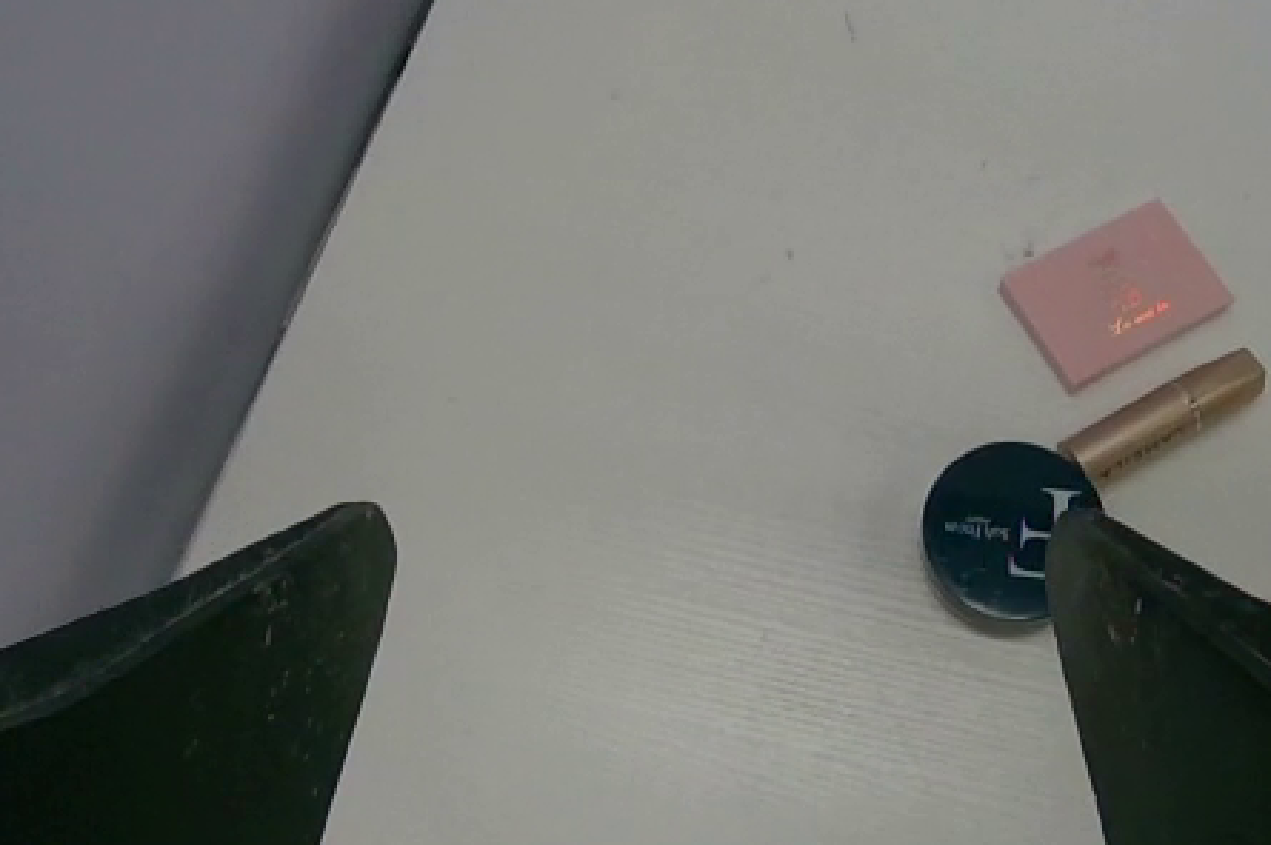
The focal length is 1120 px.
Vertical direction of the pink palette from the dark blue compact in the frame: up
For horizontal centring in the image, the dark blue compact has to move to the left.
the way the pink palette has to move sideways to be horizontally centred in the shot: left.
